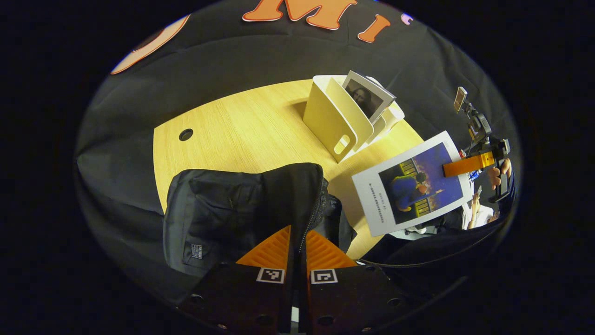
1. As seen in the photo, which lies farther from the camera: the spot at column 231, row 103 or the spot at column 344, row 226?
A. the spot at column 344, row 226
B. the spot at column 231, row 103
B
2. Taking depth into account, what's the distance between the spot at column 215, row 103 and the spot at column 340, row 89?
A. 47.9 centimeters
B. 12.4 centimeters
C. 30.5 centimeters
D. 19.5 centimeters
A
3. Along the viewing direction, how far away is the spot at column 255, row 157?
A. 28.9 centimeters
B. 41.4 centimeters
B
